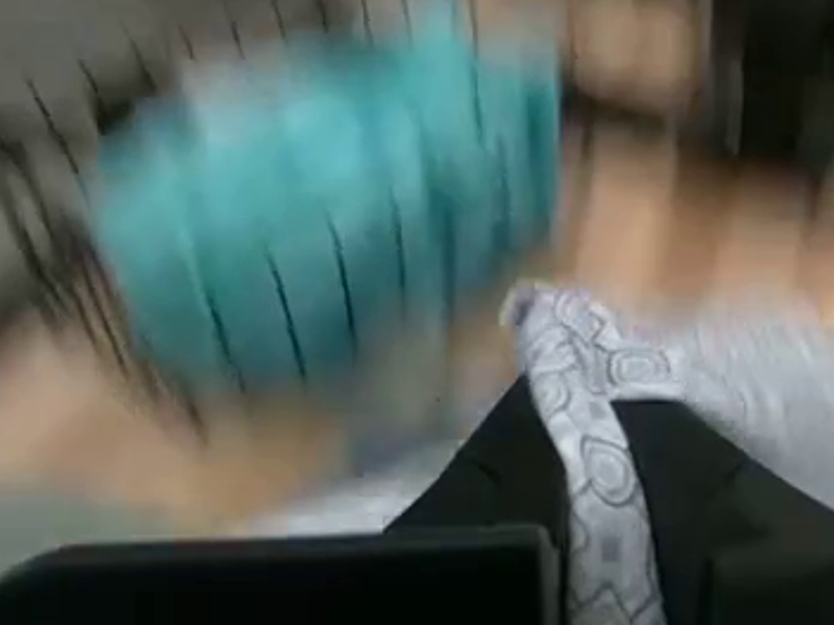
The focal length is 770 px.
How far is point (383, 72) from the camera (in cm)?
43.2
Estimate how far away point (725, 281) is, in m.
0.447
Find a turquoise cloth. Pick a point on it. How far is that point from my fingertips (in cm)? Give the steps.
Where the fingertips would meet: at (591, 401), depth ≈ 11.0 cm
Turquoise cloth: at (329, 196), depth ≈ 36.5 cm
Ahead = object depth - fingertip depth = 36.5 - 11.0 = 25.5 cm
Right of the fingertips ≈ -10.1 cm
Down from the fingertips ≈ -5.3 cm
Distance = sqrt(ahead^2 + right^2 + down^2) = sqrt(25.5^2 + (-10.1)^2 + (-5.3)^2) = 27.9 cm
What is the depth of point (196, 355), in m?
0.363
